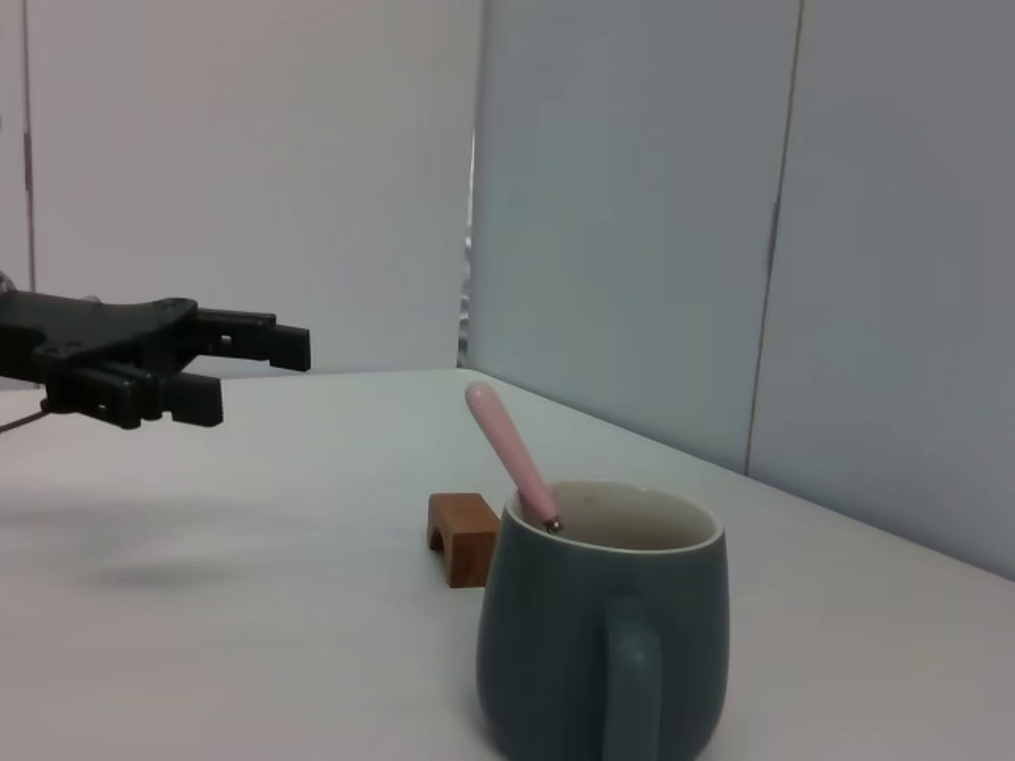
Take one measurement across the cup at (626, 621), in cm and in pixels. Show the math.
Actual span ~ 8.8 cm
Edges: (481, 621), (727, 621)
Span in the image = 727 - 481 = 246 px
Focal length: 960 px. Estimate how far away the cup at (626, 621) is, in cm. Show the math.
Distance = focal length * actual span / span in the image = 960 * 8.8 / 246 = 34.3 cm
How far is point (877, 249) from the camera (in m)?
0.632
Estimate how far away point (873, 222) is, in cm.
63.4
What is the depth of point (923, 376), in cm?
61.3
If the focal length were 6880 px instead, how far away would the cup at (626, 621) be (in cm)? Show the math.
Distance = focal length * actual span / span in the image = 6880 * 8.8 / 246 = 246.1 cm
